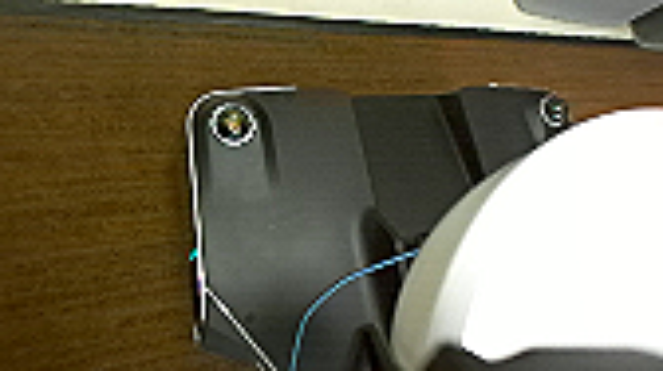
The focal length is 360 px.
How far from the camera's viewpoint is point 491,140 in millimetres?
581

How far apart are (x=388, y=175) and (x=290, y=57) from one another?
35.9cm

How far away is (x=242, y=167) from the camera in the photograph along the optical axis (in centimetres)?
45.4

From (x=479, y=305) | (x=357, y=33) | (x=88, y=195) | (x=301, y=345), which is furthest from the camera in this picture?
(x=357, y=33)

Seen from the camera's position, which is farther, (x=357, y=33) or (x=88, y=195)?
(x=357, y=33)

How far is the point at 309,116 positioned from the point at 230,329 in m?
0.290

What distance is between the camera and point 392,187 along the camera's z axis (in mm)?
538

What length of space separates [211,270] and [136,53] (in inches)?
18.34

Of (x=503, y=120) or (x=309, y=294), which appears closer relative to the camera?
(x=309, y=294)

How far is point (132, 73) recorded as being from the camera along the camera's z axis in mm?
613

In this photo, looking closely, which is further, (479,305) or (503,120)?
(503,120)

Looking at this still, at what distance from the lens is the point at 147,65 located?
2.066ft

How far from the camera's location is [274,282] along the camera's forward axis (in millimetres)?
417

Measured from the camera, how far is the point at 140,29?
699mm

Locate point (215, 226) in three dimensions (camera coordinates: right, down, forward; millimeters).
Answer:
(-138, 49, 423)

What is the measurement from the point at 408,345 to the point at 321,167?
14.17 inches

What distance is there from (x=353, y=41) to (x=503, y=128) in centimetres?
41.4

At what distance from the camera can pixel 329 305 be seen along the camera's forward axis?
0.421 metres

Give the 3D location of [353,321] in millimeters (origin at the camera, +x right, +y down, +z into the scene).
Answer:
(26, 161, 422)

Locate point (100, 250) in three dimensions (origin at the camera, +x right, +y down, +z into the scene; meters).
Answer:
(-0.347, 0.098, 0.538)

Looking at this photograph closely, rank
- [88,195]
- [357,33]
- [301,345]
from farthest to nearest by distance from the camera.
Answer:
[357,33] > [88,195] > [301,345]

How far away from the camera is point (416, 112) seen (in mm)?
612

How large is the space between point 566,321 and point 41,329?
768 millimetres
